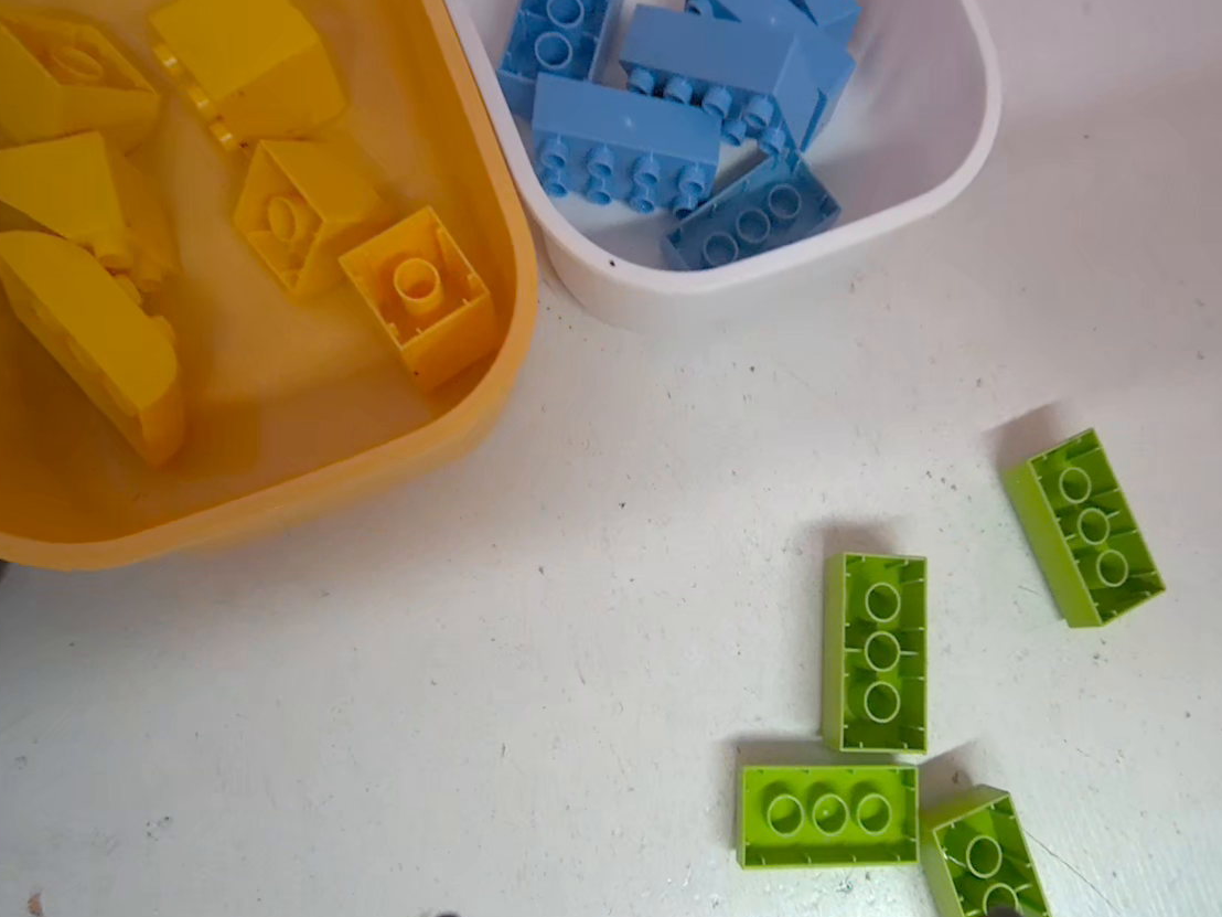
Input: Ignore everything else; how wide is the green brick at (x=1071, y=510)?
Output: 0.039 meters.
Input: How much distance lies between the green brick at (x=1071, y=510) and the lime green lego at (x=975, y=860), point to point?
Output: 0.126 meters.
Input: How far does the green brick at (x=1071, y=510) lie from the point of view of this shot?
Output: 0.283 meters.
